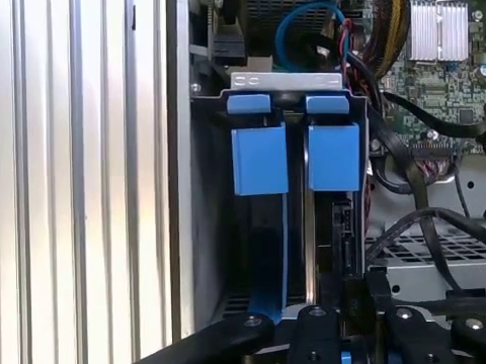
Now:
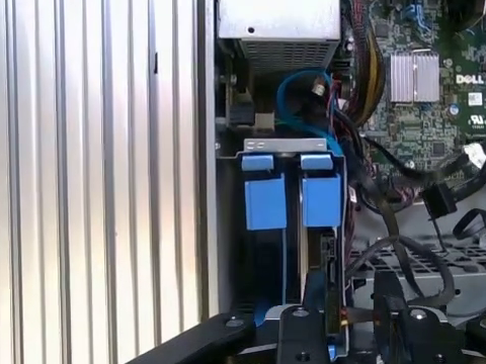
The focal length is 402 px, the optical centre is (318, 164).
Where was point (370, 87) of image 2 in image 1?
[391, 28]
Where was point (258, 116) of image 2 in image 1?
[252, 59]
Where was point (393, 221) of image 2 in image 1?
[423, 192]
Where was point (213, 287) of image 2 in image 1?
[186, 272]
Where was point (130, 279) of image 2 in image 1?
[102, 271]
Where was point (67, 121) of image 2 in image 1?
[27, 84]
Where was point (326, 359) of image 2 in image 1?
on the gripper
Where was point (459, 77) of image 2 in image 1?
out of view
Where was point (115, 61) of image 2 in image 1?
[85, 13]
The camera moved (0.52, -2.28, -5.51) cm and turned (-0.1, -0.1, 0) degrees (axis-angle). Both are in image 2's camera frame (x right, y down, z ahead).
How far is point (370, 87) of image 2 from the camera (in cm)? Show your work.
In image 1: (391, 28)
Lens distortion: small
Without the rotation = (391, 28) rotated by (0.1, 0.1, 0) degrees = (392, 27)
Parallax in y = 27 - 87 = -60 px
Pixels from centre = 27 - 164 = -137 px
Depth = (focal length * move down - pixels from centre * move ahead) / parallax = (402 * (-2.28) - (-137) * (-5.51)) / (-60) = (-916.56 - 754.87) / (-60) = -1671.43 / (-60) = 27.9 cm
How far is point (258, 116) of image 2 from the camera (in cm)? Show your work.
In image 1: (252, 59)
Lens distortion: small
Without the rotation = (252, 59) rotated by (0.1, 0.1, 0) degrees = (253, 58)
Parallax in y = 58 - 116 = -58 px
Pixels from centre = 58 - 164 = -106 px
Depth = (focal length * move down - pixels from centre * move ahead) / parallax = (402 * (-2.28) - (-106) * (-5.51)) / (-58) = (-916.56 - 584.06) / (-58) = -1500.62 / (-58) = 25.9 cm
